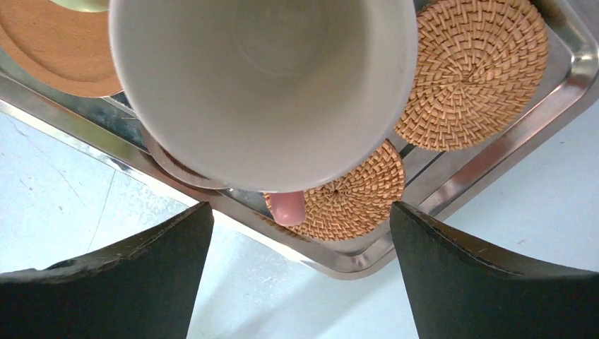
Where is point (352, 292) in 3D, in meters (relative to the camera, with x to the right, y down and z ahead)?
(0.052, 0.126, 0.312)

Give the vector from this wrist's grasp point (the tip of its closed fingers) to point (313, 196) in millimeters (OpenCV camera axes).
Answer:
(10, 3, 86)

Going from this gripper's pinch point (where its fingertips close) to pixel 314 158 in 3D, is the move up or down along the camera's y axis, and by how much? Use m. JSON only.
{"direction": "up", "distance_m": 0.021}

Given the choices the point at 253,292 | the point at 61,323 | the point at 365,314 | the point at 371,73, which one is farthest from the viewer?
the point at 365,314

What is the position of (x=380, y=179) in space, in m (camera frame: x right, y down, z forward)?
(0.058, 0.007, 0.226)

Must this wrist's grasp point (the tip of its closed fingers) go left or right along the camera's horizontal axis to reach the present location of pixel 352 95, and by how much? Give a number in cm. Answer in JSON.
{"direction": "right", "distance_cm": 1.9}

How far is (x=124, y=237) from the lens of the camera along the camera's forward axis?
0.881ft

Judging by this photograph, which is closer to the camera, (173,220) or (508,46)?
(173,220)

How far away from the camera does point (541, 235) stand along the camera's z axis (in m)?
0.269

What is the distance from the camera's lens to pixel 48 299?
5.3 centimetres

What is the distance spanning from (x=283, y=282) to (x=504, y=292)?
260mm

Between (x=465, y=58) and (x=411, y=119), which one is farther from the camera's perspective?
(x=411, y=119)

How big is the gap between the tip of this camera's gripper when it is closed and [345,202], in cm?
9.5

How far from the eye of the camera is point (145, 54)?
0.084 metres

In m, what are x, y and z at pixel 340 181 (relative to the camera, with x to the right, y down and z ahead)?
(0.029, 0.008, 0.228)

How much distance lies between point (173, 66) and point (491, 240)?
29.1 cm

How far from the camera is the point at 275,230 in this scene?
26.0 cm

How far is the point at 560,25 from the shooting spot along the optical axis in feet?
0.575

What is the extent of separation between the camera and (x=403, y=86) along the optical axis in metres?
0.084

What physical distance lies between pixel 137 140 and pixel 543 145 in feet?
0.972

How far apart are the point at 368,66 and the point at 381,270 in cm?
23.8

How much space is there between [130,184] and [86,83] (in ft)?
0.273

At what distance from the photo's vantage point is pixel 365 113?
102 millimetres

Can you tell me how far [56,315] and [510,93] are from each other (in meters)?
0.236

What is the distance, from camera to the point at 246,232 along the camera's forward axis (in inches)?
10.12

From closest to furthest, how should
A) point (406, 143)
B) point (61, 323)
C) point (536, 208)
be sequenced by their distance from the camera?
point (61, 323) < point (406, 143) < point (536, 208)

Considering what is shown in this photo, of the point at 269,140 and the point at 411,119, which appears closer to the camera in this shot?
the point at 269,140
